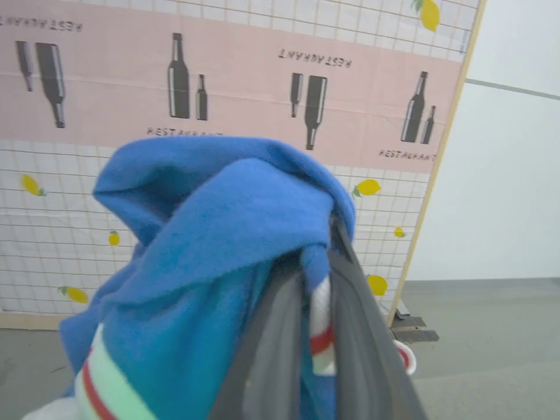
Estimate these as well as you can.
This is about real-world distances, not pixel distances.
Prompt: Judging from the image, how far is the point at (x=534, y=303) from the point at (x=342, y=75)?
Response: 1.423 meters

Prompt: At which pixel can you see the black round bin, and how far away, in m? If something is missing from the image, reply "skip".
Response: skip

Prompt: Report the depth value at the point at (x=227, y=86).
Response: 0.667 meters

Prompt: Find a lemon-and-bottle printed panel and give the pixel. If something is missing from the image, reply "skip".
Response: (x=225, y=76)

